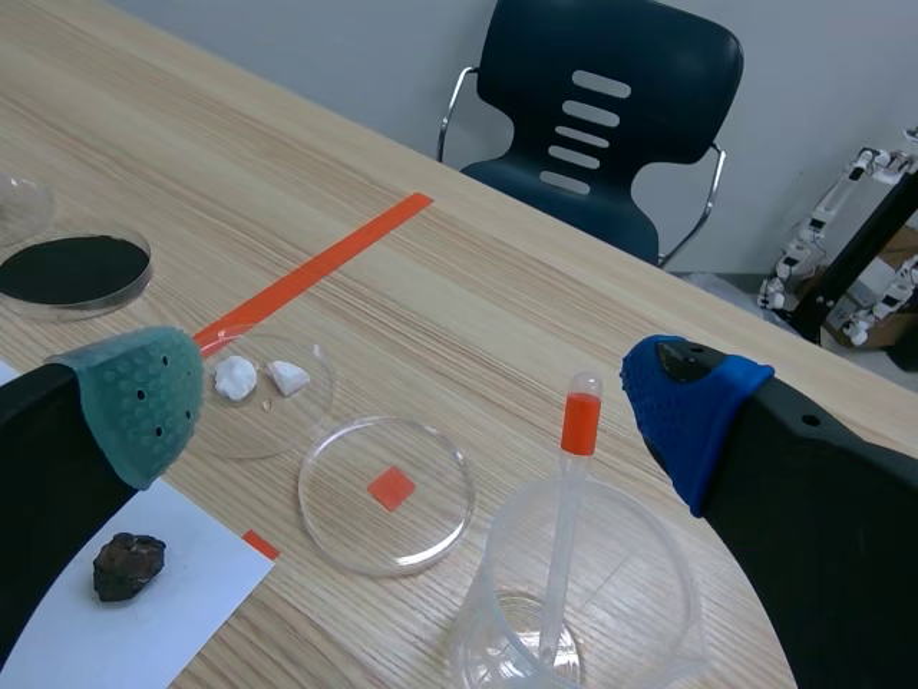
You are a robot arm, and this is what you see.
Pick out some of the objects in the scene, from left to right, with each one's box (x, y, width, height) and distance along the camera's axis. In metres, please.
black powder: [0, 235, 149, 71], 0.353 m
white paper sheet: [0, 481, 273, 208], 0.223 m
clear petri dish: [0, 220, 153, 102], 0.358 m
clear petri dish: [0, 172, 55, 75], 0.392 m
dark brown rock: [93, 533, 73, 68], 0.229 m
clear petri dish: [191, 324, 145, 135], 0.312 m
orange tape strip: [195, 194, 238, 152], 0.380 m
white chunk: [215, 356, 42, 46], 0.313 m
orange tape strip: [242, 530, 38, 30], 0.267 m
white chunk: [267, 360, 43, 36], 0.325 m
clear petri dish: [298, 416, 177, 161], 0.296 m
orange tape strip: [367, 467, 49, 45], 0.301 m
dark blue chair: [437, 0, 306, 267], 1.042 m
plastic dropper: [539, 372, 63, 295], 0.199 m
orange tape strip: [561, 392, 40, 64], 0.200 m
cardboard box: [798, 225, 120, 125], 1.632 m

